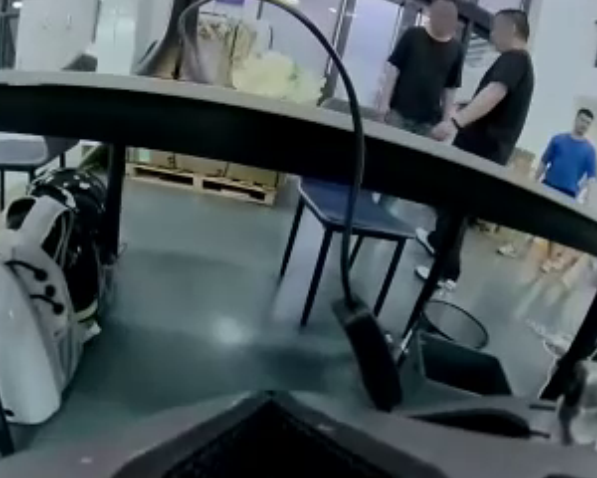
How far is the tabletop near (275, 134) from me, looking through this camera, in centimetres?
The camera is 26.4 centimetres from the tabletop near (275, 134).
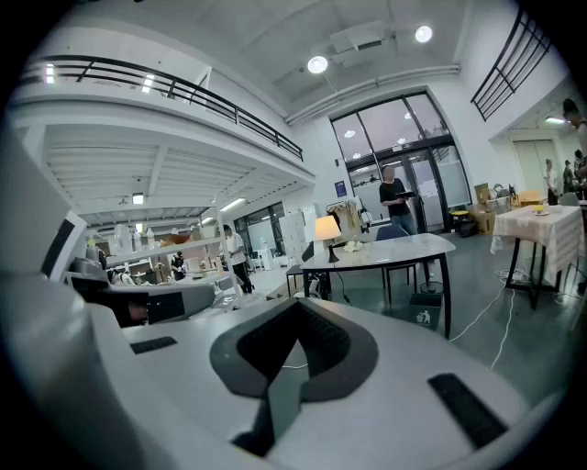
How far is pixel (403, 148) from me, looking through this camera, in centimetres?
The camera is 309.7 centimetres from pixel (403, 148).
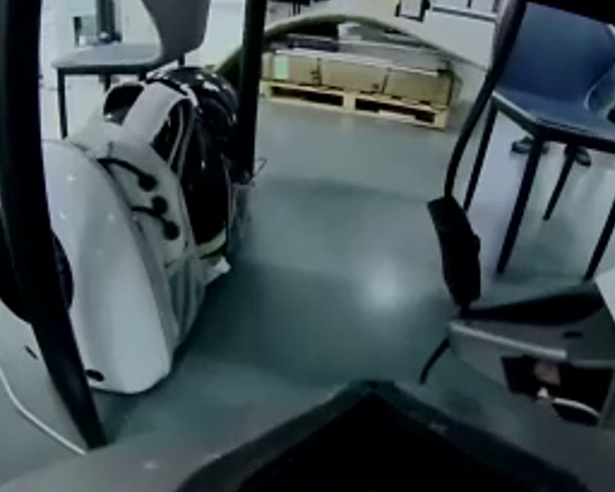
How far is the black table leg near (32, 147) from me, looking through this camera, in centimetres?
The camera is 28.6 centimetres from the black table leg near (32, 147).
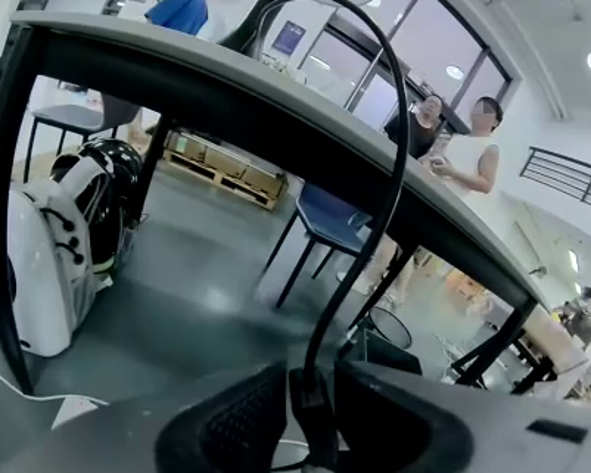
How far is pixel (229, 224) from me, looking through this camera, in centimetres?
The camera is 153.6 centimetres from pixel (229, 224).
